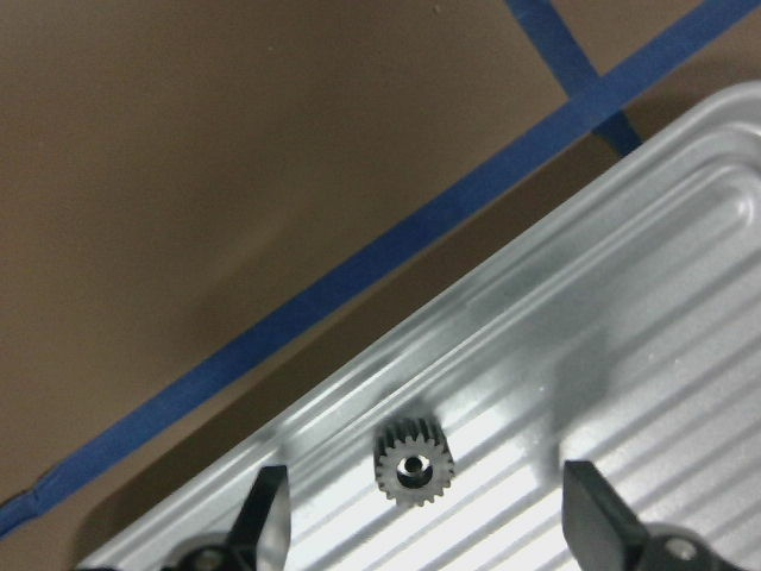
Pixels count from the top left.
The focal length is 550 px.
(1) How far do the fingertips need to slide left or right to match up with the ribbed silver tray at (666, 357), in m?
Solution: right: 0.067 m
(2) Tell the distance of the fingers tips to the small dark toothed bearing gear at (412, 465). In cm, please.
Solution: 0.9 cm
